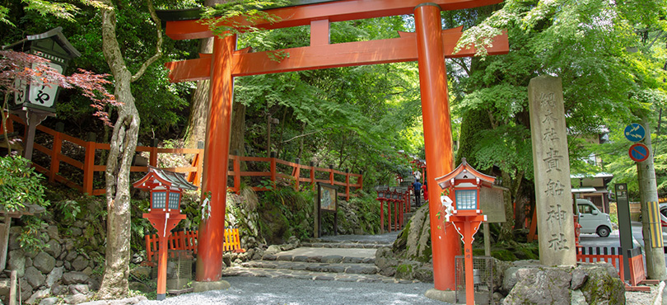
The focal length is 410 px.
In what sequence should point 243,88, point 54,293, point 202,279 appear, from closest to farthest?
point 54,293 < point 202,279 < point 243,88

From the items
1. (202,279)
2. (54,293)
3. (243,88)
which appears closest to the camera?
(54,293)

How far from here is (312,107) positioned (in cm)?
1009

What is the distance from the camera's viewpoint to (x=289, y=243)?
1090 centimetres

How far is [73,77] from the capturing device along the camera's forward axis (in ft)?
18.9

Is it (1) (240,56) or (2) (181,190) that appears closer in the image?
(2) (181,190)

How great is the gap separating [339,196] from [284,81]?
21.4ft

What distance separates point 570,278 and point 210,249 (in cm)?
534

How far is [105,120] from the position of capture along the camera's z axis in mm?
6688

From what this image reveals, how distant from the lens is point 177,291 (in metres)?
6.24

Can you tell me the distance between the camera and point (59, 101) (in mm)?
9531

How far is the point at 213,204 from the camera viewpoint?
6980 millimetres

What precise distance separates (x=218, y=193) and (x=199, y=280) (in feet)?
4.79

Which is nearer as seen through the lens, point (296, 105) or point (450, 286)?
point (450, 286)

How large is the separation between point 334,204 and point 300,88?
168 inches

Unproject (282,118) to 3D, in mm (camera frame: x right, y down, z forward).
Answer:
(-1803, -1217, 14594)

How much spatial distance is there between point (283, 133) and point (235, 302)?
9600 millimetres

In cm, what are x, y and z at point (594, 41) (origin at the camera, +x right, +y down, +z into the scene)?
(383, -163, 603)

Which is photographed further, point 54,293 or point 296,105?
point 296,105

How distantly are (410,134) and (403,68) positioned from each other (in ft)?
20.5

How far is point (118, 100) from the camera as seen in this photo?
627 cm

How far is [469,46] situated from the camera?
6.35m

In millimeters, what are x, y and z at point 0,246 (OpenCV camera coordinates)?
(-4349, 1220, 5352)
